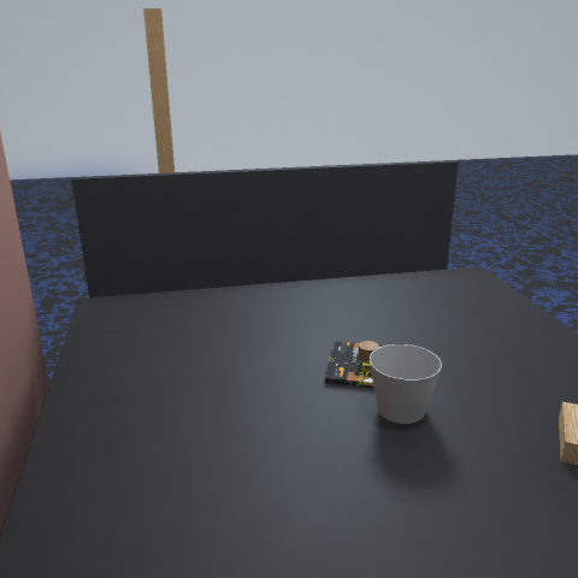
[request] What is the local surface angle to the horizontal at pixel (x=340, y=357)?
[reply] 0°
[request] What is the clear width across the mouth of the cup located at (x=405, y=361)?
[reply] 8 cm
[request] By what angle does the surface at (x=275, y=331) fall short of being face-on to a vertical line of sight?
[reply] 0°
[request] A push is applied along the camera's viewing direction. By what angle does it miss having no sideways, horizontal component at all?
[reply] 67°
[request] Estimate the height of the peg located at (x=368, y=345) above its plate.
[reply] 2 cm
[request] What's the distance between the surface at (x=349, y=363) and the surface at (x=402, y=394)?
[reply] 15 cm
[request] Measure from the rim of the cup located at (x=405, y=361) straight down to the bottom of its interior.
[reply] 6 cm
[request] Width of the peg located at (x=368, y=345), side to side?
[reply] 3 cm
